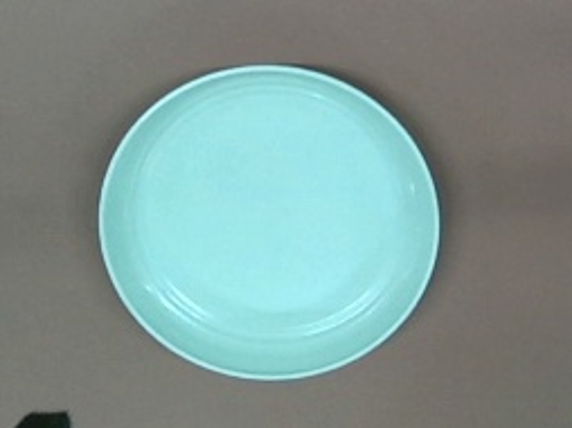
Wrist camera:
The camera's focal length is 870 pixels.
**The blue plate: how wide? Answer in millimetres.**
197

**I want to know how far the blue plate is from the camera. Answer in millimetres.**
528

